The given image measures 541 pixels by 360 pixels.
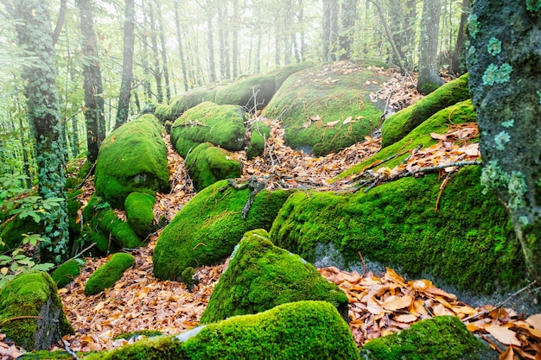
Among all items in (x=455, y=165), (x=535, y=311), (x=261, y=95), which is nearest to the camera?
(x=535, y=311)

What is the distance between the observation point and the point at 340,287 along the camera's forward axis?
2.65 metres

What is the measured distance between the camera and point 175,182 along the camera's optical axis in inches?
314

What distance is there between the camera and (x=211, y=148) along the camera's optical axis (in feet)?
25.1

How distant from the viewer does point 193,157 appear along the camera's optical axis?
8.13 m

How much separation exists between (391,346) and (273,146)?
627 centimetres

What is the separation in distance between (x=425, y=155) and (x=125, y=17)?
11104 mm

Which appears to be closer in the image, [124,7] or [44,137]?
[44,137]

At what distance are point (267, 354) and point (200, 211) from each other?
4397 mm

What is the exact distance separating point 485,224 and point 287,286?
157 centimetres

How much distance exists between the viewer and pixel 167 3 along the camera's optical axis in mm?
14930

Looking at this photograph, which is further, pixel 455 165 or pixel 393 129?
pixel 393 129

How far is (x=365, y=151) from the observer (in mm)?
5758

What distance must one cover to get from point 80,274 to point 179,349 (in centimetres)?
599

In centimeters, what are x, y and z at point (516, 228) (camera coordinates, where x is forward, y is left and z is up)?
(123, -101, -20)

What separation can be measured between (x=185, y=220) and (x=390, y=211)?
12.7 ft

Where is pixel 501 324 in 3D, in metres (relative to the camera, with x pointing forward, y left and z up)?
(1.79, -1.39, -0.87)

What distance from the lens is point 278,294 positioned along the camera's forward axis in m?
2.26

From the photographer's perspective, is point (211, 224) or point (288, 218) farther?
point (211, 224)

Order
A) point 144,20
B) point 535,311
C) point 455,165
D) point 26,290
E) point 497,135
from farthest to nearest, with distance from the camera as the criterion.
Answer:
point 144,20 > point 26,290 > point 455,165 > point 535,311 > point 497,135

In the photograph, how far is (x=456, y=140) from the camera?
11.0ft

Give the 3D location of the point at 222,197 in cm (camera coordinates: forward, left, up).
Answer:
(550, 89, -32)

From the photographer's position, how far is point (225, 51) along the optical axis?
18859mm
